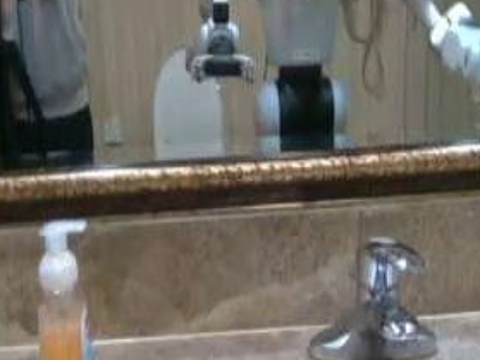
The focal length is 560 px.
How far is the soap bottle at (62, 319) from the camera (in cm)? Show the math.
Real span ≈ 4.7 cm
Edges: (39, 320), (87, 319)
Span in pixels = sqrt((87 - 39)^2 + (320 - 319)^2) = 48 px
Distance = focal length * real span / span in pixels = 560 * 4.7 / 48 = 54.8 cm
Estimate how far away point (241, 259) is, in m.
0.721
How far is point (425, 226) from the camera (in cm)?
72.5
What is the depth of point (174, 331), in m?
0.739
